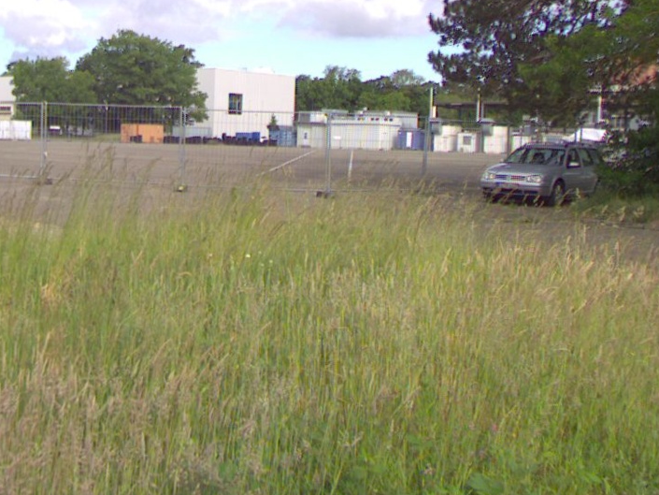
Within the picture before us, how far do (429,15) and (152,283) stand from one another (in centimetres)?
2555

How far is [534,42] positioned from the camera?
1095 inches

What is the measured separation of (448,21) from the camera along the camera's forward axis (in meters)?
30.3

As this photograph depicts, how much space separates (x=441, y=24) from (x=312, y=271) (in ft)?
85.3

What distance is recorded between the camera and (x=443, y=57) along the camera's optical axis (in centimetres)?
2771

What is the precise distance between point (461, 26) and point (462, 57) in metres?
2.51

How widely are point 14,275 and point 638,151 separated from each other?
18870 mm

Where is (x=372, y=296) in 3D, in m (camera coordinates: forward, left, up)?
(6.41, -0.25, -0.30)

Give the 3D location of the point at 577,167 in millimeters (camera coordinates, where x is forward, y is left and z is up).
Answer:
(24012, -5666, 1881)

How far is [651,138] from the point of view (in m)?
21.4

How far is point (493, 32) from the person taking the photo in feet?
97.6

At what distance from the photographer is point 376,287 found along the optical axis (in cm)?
564

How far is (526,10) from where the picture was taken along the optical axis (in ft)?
104

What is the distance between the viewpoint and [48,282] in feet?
18.7

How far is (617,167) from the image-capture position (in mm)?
22431

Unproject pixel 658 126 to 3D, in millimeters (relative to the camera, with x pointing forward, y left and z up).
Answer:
(20748, -6430, 2424)
